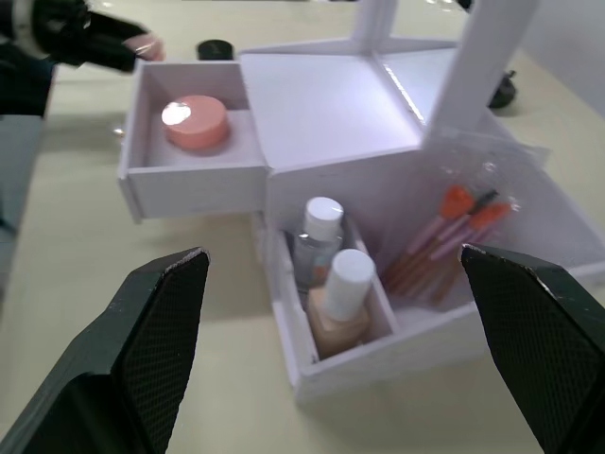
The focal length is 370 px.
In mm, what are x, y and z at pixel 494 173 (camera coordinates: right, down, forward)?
(136, -35, 263)

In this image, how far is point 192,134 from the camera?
0.988 ft

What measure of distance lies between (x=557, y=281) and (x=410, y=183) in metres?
0.210

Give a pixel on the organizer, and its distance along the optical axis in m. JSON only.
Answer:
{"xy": [321, 180], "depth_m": 0.254}

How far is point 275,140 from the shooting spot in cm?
26.3

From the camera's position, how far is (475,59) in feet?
0.680

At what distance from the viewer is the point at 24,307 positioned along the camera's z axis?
0.947ft

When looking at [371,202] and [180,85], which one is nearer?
[371,202]

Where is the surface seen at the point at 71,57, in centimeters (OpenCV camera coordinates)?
(-22.7, -16.2, 35.9)

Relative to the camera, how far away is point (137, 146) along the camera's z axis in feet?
0.903

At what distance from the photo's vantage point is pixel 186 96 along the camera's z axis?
0.346m

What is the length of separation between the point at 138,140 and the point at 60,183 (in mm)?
152

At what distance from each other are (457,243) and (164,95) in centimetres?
28.6

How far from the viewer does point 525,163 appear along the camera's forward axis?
25.0cm

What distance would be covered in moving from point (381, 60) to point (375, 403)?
289mm

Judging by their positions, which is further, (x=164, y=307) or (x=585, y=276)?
(x=585, y=276)

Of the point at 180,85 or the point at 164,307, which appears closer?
the point at 164,307

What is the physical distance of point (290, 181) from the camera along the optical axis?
0.813ft
